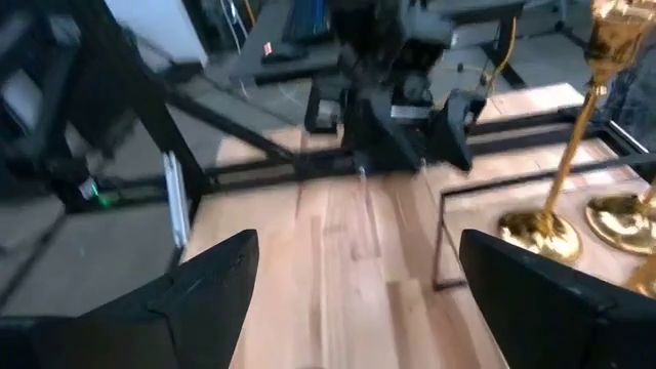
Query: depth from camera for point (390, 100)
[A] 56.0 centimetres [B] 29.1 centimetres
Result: B
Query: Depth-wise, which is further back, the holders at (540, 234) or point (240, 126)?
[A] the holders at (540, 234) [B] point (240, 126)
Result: B
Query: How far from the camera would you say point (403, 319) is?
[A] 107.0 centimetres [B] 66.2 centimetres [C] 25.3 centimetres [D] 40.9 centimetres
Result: D
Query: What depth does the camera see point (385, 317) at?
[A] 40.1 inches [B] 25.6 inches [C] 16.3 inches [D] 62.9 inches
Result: C
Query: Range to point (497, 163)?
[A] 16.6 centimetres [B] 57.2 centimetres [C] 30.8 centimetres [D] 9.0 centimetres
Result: B
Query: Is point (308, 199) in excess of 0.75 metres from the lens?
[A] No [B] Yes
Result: A
